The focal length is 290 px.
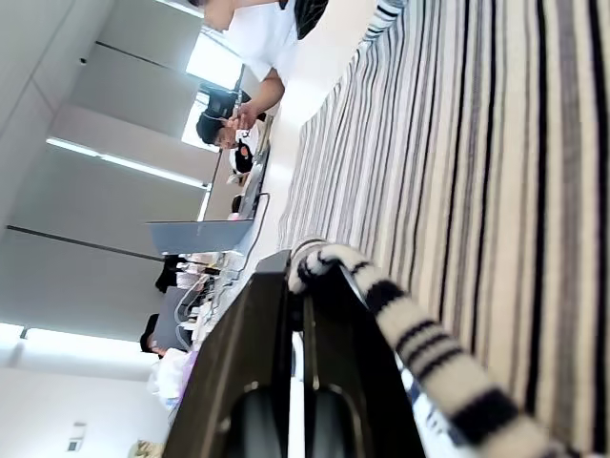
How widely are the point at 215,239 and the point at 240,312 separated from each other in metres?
0.77

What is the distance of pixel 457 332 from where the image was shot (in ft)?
0.42

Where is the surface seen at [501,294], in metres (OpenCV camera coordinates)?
(0.078, 0.020, 0.115)

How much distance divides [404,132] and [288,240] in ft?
0.73

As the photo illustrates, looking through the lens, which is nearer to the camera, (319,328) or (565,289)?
(319,328)

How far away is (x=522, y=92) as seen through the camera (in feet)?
0.42

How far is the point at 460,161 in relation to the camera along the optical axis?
153mm

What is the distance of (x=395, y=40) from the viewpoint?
25.0cm

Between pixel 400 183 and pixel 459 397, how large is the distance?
5.58 inches

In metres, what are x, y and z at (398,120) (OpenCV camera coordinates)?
(0.068, -0.091, 0.212)

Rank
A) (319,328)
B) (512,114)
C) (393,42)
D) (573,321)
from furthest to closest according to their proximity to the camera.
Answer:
(393,42), (512,114), (573,321), (319,328)

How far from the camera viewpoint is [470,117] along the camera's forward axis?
0.507 ft

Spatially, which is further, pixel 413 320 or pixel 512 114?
pixel 512 114

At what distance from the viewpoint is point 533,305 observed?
0.10 metres

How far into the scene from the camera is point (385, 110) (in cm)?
23.5

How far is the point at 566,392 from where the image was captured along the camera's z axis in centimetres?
8.9

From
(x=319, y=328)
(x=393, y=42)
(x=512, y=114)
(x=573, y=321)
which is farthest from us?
(x=393, y=42)

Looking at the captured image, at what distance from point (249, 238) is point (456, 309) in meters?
0.66

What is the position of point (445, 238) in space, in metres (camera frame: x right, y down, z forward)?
(0.071, -0.003, 0.149)

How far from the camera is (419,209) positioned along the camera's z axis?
171mm

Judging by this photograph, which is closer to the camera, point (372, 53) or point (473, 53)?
point (473, 53)

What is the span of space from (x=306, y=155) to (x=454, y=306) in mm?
357
